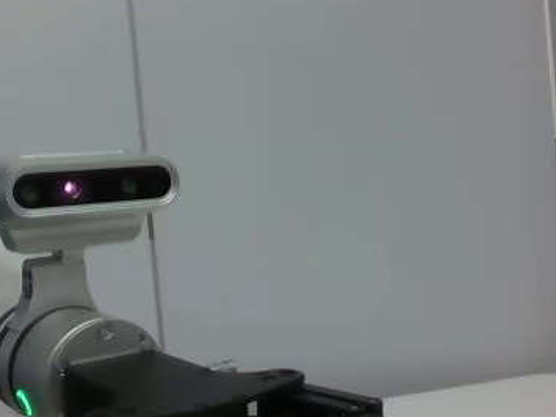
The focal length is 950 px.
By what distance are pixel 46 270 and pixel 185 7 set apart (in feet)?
1.67

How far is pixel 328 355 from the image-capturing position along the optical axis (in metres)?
0.95

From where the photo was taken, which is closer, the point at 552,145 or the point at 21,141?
the point at 21,141

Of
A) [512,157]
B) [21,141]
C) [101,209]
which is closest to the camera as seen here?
[101,209]

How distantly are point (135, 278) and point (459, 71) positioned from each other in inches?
15.15

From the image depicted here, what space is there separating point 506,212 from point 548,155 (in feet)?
0.24

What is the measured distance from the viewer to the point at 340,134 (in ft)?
3.08

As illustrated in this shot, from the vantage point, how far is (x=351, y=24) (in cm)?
93.5

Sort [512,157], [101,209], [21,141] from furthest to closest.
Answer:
[512,157] > [21,141] > [101,209]

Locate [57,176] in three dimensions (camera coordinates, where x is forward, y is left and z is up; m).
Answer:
(0.393, 0.093, 0.013)

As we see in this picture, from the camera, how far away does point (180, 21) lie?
890mm

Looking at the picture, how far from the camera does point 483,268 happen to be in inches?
38.66

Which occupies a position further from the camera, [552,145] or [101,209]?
[552,145]

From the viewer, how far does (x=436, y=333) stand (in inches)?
38.31

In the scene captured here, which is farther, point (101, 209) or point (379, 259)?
point (379, 259)

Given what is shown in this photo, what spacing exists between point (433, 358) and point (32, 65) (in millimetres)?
487

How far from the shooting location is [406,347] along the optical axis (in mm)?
966

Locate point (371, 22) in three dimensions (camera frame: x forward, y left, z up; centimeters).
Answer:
(94.0, -9.3, 18.5)

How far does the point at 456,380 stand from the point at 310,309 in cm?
16.9

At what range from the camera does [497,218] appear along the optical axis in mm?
983

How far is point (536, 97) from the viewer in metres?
0.99

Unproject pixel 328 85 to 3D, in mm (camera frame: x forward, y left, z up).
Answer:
(932, -50, 121)

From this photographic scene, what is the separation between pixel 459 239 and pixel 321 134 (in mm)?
179
